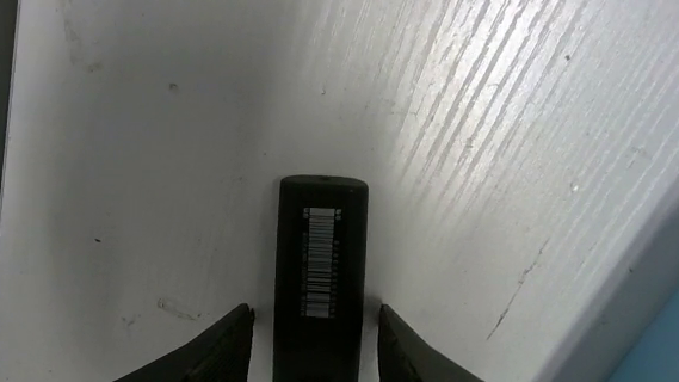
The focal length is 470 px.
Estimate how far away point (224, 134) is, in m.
0.13
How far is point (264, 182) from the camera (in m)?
0.13
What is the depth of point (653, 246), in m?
0.14
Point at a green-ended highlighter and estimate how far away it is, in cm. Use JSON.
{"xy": [323, 208], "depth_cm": 12.4}
